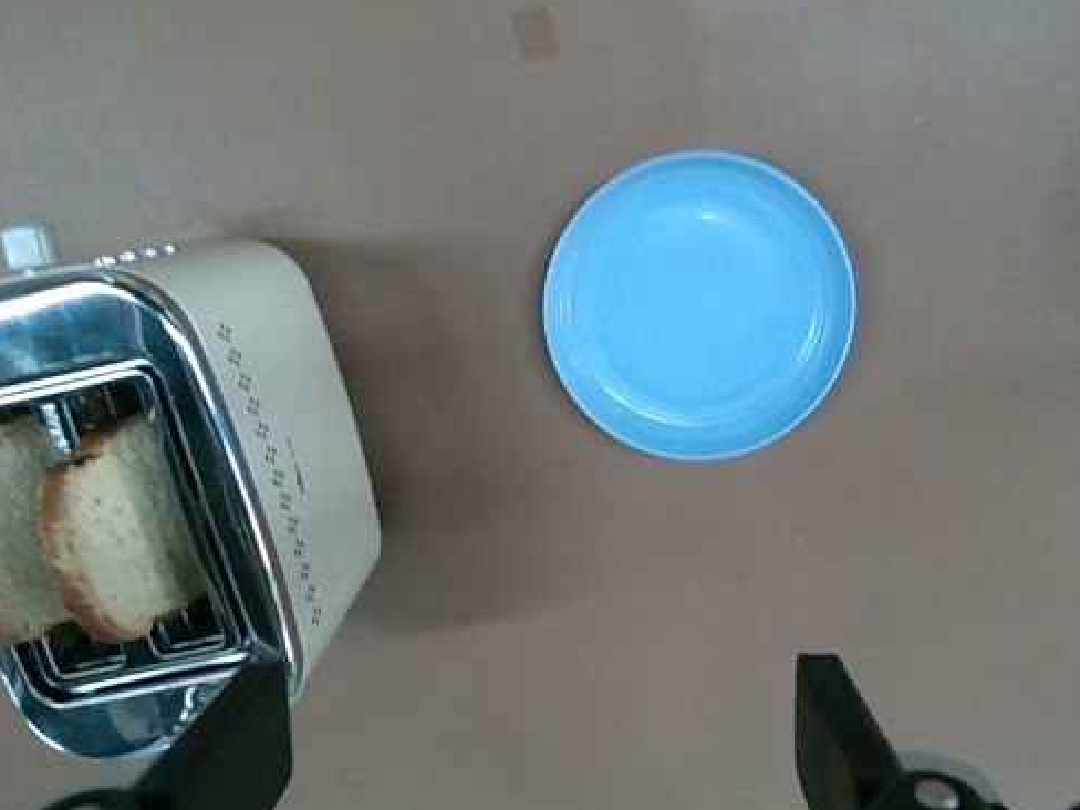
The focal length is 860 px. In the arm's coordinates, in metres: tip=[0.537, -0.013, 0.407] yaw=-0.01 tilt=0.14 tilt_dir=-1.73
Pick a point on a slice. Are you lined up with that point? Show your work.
Slice: pixel (120, 554)
Where the gripper would land: (597, 310)
Error right in the image ~ -0.221 m
Error up in the image ~ -0.078 m
Image right, in the arm's axes = (cos(yaw), sin(yaw)) = (cos(-0.01), sin(-0.01)) = (1.000, -0.010)
Image up, in the arm's axes = (-sin(yaw), cos(yaw)) = (0.010, 1.000)
Move = error right * image right + error up * image up = -0.221 * (1.000, -0.010) + (-0.078) * (0.010, 1.000) = (-0.222, -0.076) m
Target = tip + move = (0.537, -0.013) + (-0.222, -0.076) = (0.315, -0.089) m
Length of the move = sqrt((-0.222)**2 + (-0.076)**2) = 0.235 m
Lined up (within 0.02 m)? 0.235 >= 0.02, so no
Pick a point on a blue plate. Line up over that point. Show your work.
Blue plate: pixel (700, 282)
Where the gripper would land: (597, 310)
Error right in the image ~ 0.067 m
Error up in the image ~ 0.017 m
Image right, in the arm's axes = (cos(yaw), sin(yaw)) = (cos(-0.01), sin(-0.01)) = (1.000, -0.010)
Image up, in the arm's axes = (-sin(yaw), cos(yaw)) = (0.010, 1.000)
Move = error right * image right + error up * image up = 0.067 * (1.000, -0.010) + 0.017 * (0.010, 1.000) = (0.067, 0.016) m
Target = tip + move = (0.537, -0.013) + (0.067, 0.016) = (0.604, 0.003) m
Length of the move = sqrt(0.067**2 + 0.016**2) = 0.069 m
Lined up before moving (within 0.02 m)? 0.069 >= 0.02, so no
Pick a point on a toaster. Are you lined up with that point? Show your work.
Toaster: pixel (204, 337)
Where the gripper would land: (597, 310)
Error right in the image ~ -0.182 m
Error up in the image ~ 0.018 m (as if seen from straight overhead; perspective puts the point's pixel below the landing spot)
Image right, in the arm's axes = (cos(yaw), sin(yaw)) = (cos(-0.01), sin(-0.01)) = (1.000, -0.010)
Image up, in the arm's axes = (-sin(yaw), cos(yaw)) = (0.010, 1.000)
Move = error right * image right + error up * image up = -0.182 * (1.000, -0.010) + 0.018 * (0.010, 1.000) = (-0.182, 0.020) m
Target = tip + move = (0.537, -0.013) + (-0.182, 0.020) = (0.355, 0.007) m
Length of the move = sqrt((-0.182)**2 + 0.020**2) = 0.183 m
Lined up (within 0.02 m)? 0.183 >= 0.02, so no
